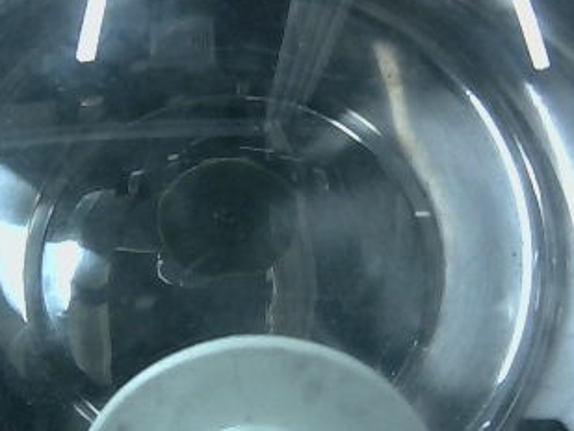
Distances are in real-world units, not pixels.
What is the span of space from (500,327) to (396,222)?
0.144 feet

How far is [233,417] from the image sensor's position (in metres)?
0.139

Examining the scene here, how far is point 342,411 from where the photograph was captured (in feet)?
0.464

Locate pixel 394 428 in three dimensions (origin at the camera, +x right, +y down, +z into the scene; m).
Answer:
(0.018, 0.035, 0.145)

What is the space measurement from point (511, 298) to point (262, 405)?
0.139 metres

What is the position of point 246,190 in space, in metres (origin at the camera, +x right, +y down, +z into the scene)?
(-0.013, -0.008, 0.266)

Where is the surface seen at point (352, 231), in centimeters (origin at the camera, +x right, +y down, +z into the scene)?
(2.0, 0.5, 27.3)

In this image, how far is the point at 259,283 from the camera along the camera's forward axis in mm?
277

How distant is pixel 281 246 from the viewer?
0.899 feet

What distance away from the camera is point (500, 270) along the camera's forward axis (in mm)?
260

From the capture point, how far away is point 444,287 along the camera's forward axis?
0.274 m

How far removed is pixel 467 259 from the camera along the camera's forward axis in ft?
0.875

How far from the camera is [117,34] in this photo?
20.4cm

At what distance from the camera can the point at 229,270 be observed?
0.275m
